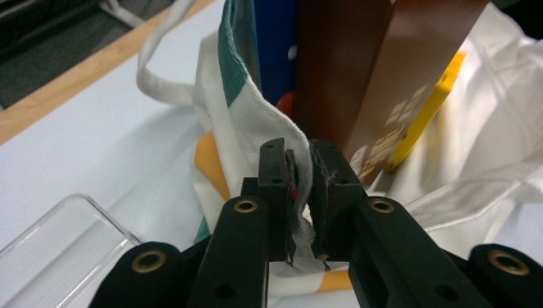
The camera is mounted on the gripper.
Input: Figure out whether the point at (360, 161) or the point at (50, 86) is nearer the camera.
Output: the point at (360, 161)
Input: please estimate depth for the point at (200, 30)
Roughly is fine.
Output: approximately 39cm
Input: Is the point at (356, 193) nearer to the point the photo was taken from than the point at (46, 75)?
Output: yep
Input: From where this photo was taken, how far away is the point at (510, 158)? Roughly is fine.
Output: approximately 24cm
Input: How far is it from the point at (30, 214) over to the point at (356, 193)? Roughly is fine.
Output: approximately 29cm
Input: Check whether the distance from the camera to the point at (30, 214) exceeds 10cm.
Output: yep
